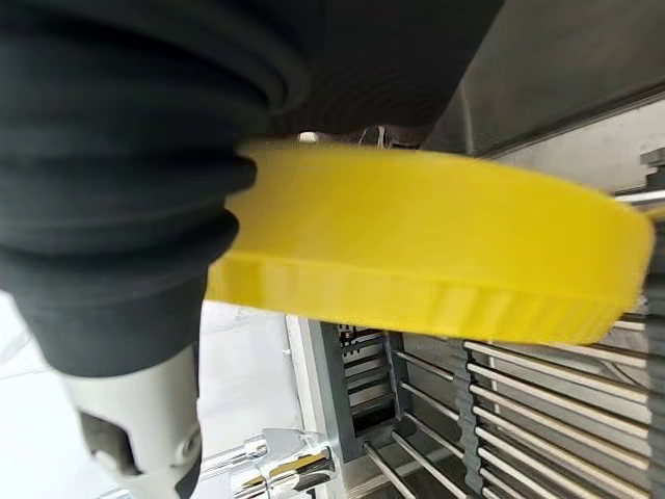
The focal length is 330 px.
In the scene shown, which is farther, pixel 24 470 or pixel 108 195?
pixel 24 470

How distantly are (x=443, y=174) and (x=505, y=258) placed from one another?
0.093ft

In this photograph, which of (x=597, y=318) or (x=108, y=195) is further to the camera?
(x=597, y=318)

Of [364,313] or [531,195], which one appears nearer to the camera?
[531,195]

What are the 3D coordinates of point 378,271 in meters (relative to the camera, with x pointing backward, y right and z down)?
(-0.090, 0.017, 0.002)

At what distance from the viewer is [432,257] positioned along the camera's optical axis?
0.082m

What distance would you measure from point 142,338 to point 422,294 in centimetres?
7.0

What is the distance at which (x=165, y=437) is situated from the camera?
0.224 ft

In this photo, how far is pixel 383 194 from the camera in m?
0.076

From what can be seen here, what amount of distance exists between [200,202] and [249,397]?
50.8 cm

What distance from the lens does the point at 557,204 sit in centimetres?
6.9

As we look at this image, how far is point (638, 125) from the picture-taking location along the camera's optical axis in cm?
15.5

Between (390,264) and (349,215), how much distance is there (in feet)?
0.058

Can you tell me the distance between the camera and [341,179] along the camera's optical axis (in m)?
0.077

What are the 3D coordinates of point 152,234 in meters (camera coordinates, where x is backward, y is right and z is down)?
(-0.051, -0.025, -0.005)

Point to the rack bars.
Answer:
[540,404]

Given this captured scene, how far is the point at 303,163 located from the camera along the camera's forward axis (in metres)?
0.077

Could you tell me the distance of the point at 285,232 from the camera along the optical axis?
8.4 cm
